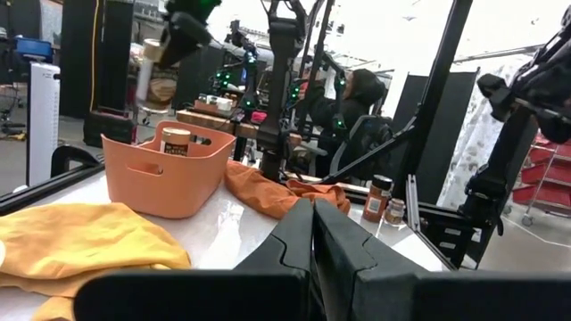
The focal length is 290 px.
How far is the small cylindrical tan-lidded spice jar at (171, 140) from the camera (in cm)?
53.5
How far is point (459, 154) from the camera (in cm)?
292.4
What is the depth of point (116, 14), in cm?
347.7
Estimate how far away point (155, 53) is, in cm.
45.9
